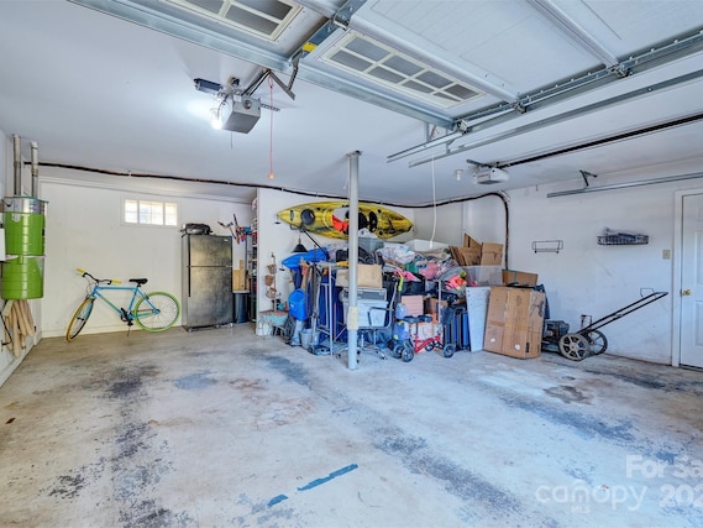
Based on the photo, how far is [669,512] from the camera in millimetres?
1817

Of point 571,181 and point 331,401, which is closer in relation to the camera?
point 331,401

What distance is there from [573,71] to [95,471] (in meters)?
4.03

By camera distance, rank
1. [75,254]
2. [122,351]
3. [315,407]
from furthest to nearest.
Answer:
[75,254], [122,351], [315,407]

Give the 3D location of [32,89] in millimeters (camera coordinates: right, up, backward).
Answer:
(-2495, 1364, -2801)

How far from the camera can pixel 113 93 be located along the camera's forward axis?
281 centimetres

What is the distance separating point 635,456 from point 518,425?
729 mm

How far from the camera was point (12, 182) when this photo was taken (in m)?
4.05

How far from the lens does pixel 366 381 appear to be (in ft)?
12.3

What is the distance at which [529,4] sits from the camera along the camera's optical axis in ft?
5.64

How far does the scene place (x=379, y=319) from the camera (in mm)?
4524

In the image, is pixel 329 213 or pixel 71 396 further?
pixel 329 213

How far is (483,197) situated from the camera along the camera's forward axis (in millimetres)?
6568

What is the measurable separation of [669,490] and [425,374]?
225 cm

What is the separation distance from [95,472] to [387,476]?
177 cm

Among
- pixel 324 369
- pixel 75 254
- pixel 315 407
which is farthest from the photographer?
pixel 75 254

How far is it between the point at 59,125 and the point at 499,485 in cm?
483

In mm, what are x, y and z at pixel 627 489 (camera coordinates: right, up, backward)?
(1597, -1303, -1996)

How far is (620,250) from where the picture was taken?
488 centimetres

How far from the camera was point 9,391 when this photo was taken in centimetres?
345

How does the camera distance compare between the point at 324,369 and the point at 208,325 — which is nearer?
the point at 324,369

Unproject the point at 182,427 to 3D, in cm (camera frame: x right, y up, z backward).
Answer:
(-131, -127, -275)

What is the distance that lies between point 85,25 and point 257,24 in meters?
0.96
